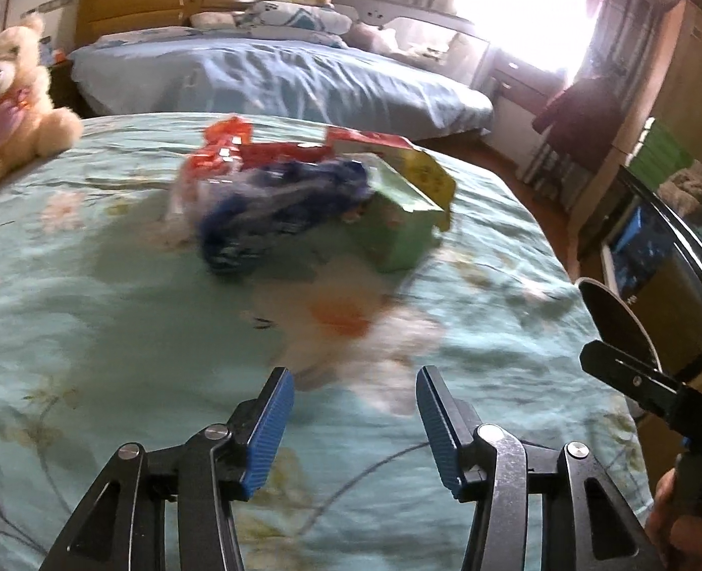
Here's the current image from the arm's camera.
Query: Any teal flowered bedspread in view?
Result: yes
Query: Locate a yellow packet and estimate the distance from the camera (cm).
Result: <430, 177>, 23.3cm
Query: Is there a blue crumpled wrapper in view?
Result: yes
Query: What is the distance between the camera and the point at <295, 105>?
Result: Looks like 49.0cm.
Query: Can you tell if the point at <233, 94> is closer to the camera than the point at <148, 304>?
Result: no
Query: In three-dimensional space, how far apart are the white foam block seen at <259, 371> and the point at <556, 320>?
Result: There isn't a white foam block in this view.
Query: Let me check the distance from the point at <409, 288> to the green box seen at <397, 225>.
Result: That's roughly 4.3cm.
